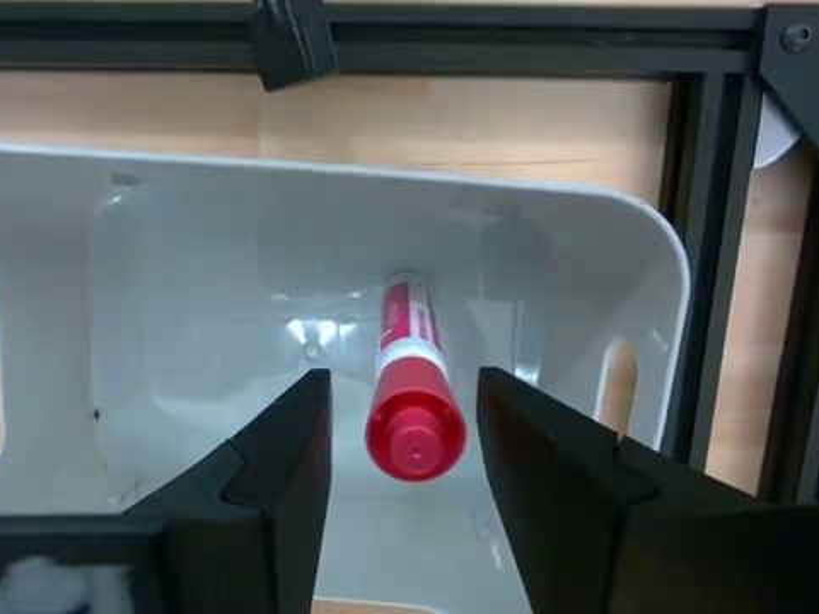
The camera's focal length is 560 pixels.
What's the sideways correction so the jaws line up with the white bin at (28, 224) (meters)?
Left by 0.119 metres
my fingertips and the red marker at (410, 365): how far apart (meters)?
0.007 metres
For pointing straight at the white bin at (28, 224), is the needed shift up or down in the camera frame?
Up
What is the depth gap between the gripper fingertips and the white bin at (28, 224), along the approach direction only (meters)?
0.079 metres
